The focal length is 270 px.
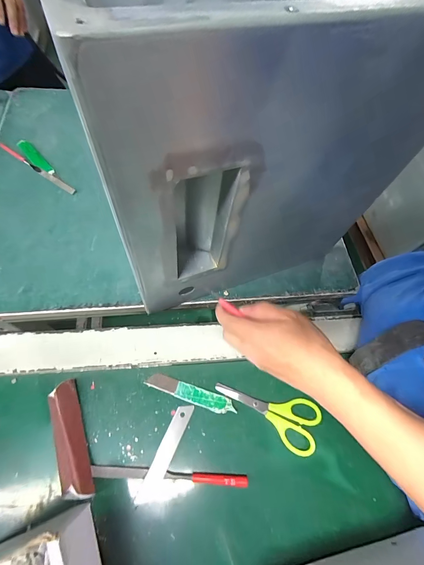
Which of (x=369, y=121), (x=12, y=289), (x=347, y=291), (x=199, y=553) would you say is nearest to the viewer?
(x=369, y=121)

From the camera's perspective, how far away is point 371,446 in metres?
0.200

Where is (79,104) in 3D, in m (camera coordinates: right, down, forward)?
(-0.061, -0.082, 0.125)

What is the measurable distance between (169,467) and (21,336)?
0.237 meters

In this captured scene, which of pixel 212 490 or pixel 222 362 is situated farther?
pixel 222 362

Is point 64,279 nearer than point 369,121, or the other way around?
point 369,121

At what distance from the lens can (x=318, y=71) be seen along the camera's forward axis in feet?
0.500

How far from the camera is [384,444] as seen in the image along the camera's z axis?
0.192m

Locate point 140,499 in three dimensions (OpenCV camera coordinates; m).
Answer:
(-0.075, 0.227, 0.286)

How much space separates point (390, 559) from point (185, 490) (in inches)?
8.15

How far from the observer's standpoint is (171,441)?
0.311 metres

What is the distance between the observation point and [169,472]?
0.297 metres

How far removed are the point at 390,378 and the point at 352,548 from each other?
0.587ft

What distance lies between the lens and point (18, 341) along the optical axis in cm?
33.4

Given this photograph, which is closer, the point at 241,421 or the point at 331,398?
the point at 331,398

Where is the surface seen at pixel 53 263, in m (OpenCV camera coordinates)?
(-0.232, -0.028, 0.399)

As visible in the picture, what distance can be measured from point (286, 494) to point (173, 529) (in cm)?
12.4

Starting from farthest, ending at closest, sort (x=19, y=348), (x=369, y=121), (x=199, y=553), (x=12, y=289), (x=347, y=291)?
(x=347, y=291)
(x=12, y=289)
(x=19, y=348)
(x=199, y=553)
(x=369, y=121)

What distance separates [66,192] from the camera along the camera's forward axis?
1.492ft

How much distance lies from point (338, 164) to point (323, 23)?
12.5cm

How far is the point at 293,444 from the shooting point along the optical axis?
0.318 metres

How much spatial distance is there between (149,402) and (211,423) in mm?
78

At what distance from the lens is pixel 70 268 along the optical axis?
39.9cm
